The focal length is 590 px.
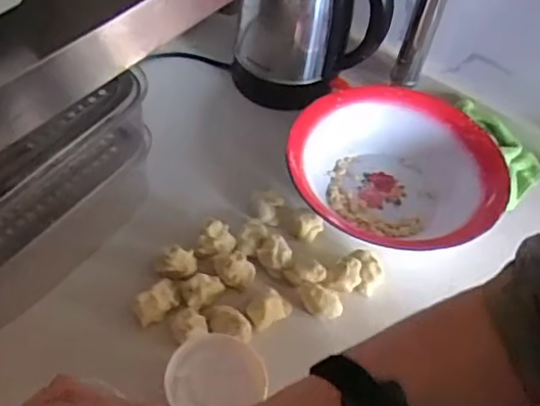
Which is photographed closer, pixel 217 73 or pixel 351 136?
pixel 351 136

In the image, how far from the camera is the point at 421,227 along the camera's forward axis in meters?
0.74

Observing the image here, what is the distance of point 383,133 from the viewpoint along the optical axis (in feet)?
2.68

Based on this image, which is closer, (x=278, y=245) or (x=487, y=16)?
(x=278, y=245)

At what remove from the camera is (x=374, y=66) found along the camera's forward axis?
2.934 feet

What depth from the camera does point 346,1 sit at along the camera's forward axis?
0.76 metres

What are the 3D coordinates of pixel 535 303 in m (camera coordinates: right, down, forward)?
(0.151, 0.058, 0.357)

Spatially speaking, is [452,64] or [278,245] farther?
[452,64]

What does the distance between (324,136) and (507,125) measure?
0.25m

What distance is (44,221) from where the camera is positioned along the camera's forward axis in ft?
2.01

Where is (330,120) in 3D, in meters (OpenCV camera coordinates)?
(0.078, -0.108, 0.798)

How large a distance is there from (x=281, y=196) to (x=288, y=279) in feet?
0.34

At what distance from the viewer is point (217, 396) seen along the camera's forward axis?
1.894ft

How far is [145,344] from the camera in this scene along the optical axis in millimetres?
608

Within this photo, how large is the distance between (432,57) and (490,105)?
4.33 inches

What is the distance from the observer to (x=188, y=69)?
2.954 ft

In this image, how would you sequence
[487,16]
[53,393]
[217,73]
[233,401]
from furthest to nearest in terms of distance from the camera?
[217,73] > [487,16] > [233,401] > [53,393]

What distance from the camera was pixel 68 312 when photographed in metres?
0.62

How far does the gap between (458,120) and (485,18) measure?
0.13 meters

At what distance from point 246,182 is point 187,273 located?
0.585 feet

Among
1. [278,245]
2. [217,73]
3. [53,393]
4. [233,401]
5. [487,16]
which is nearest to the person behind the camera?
[53,393]

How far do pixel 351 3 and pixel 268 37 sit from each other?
0.466ft

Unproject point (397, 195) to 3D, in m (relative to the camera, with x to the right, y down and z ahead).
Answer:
(0.161, -0.009, 0.778)
